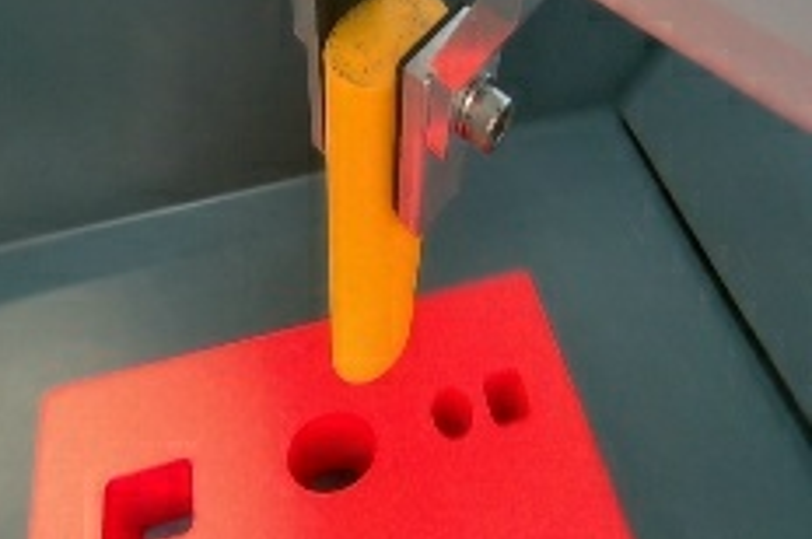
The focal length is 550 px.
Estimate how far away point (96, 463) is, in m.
0.22
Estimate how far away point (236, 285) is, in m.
0.32
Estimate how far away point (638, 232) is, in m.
0.34
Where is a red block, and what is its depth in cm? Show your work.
Position in the image: (215, 533)
Opposite edges: (36, 498), (614, 498)
Apparent size = 614 - 36 = 578 px
Actual size ≈ 22.9 cm
Distance = focal length * actual size / apparent size = 550 * 22.9 / 578 = 21.8 cm
